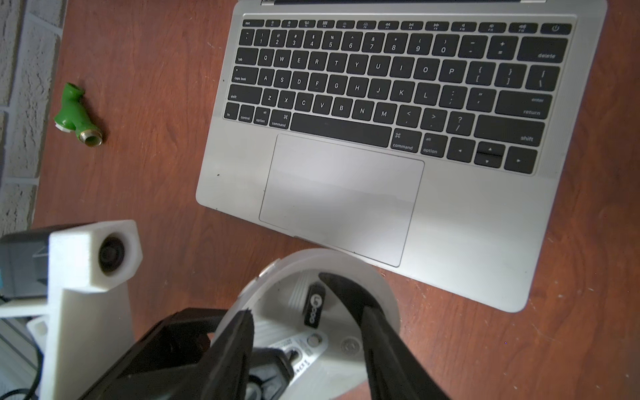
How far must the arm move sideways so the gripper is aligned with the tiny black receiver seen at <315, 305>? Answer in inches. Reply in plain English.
Just about 0.1 inches right.
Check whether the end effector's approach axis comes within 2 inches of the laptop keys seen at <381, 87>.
nope
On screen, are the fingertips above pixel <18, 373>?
Yep.
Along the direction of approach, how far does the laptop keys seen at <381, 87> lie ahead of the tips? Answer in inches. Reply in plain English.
6.1 inches more.
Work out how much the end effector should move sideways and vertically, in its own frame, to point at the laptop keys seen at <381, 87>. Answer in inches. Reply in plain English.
Move the gripper 2.4 inches right and 3.1 inches up.
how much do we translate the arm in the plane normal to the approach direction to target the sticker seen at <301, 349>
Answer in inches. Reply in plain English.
Just 0.2 inches left and 0.6 inches down.
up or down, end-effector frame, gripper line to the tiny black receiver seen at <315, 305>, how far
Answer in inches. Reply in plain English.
Just 0.2 inches up.
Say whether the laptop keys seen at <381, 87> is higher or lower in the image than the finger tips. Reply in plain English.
The laptop keys seen at <381, 87> is higher in the image.
